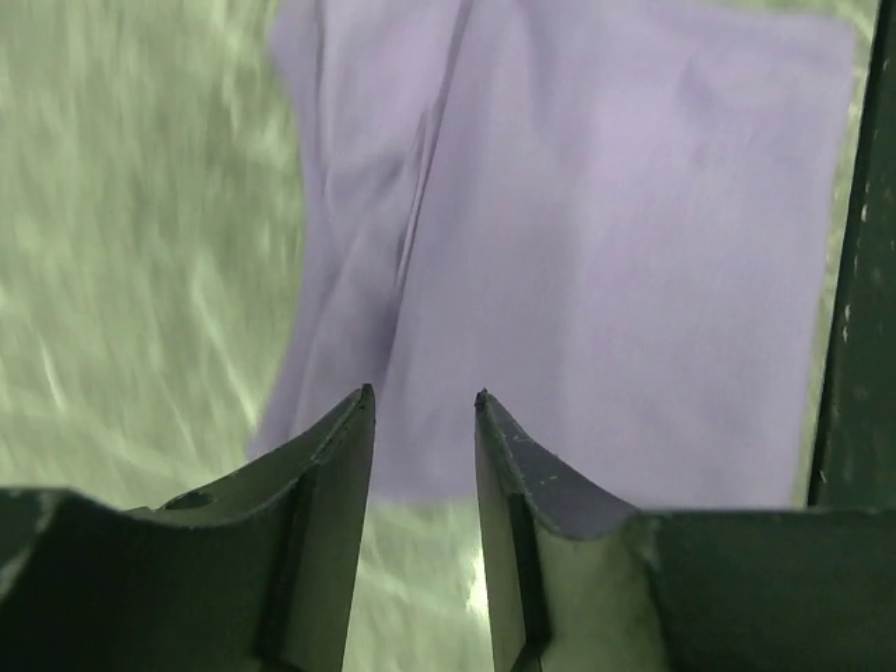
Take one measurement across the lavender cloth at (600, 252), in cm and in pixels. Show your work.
True span ≈ 25.8 cm
Endpoints: (307, 237), (823, 265)
Span in the image = √((823 − 307)² + (265 − 237)²) = 517 px
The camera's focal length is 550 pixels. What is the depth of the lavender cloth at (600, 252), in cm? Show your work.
Distance from the camera = focal length × true span / span in the image = 550 × 25.8 / 517 = 27.4 cm
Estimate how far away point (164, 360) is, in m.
0.24
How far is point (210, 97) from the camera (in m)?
0.24
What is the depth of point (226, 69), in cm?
24.3
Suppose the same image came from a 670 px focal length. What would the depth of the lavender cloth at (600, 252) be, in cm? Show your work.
Distance from the camera = focal length × true span / span in the image = 670 × 25.8 / 517 = 33.4 cm
